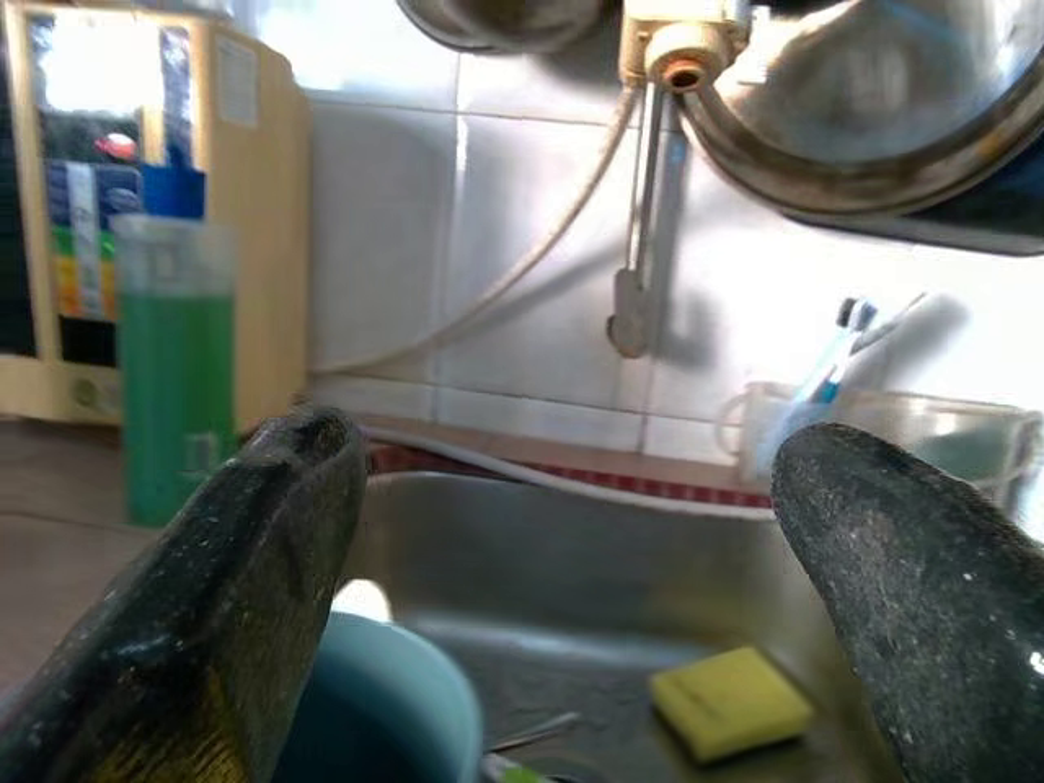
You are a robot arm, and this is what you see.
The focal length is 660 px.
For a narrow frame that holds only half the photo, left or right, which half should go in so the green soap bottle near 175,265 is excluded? right
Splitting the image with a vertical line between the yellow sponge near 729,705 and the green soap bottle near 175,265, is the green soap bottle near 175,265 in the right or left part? left
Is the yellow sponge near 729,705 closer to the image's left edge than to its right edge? no
